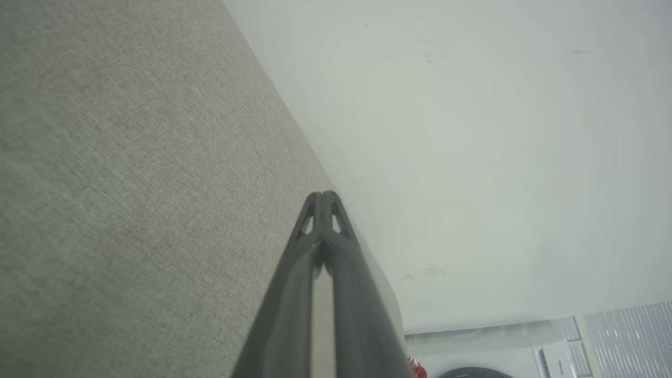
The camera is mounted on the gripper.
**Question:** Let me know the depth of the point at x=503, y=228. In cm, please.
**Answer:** ~79.5 centimetres

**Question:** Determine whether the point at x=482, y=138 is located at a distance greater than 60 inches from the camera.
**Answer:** No

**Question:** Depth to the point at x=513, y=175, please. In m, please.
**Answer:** ~0.676 metres

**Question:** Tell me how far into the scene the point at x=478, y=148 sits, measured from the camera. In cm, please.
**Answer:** ~63.5 centimetres

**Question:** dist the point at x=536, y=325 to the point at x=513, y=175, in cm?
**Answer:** ~90.4 centimetres

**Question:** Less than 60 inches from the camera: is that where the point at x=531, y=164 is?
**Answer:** Yes

